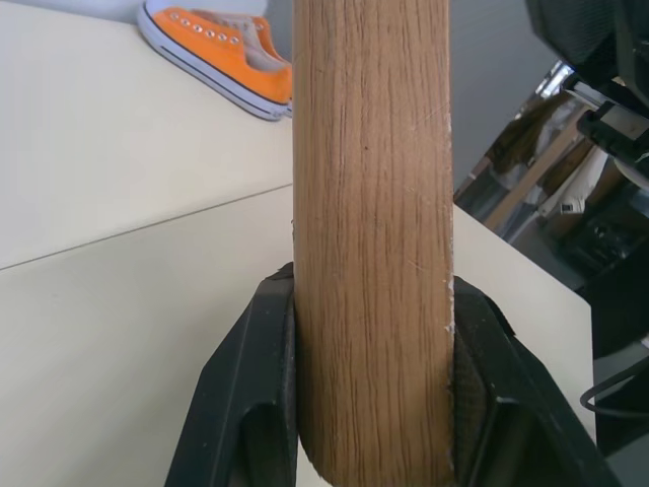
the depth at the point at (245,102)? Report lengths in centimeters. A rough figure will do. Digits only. 54
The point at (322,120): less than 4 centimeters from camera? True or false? false
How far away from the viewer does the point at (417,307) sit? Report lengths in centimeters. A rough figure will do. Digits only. 7
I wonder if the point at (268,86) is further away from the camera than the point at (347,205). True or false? true
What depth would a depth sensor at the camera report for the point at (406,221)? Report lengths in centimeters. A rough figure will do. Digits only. 7
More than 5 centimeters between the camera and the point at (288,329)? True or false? true
